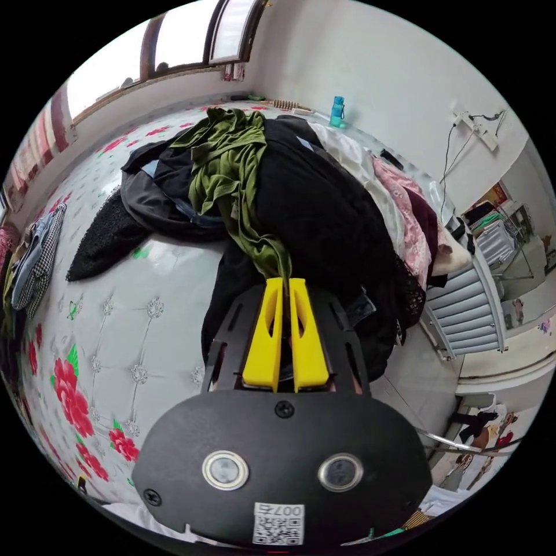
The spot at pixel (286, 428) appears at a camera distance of 0.039 m.
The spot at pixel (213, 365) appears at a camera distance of 0.066 m.
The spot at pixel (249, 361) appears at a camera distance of 0.067 m.
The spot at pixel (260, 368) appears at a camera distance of 0.064 m.
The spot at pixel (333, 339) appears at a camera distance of 0.074 m.
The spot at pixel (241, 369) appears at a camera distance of 0.064 m.
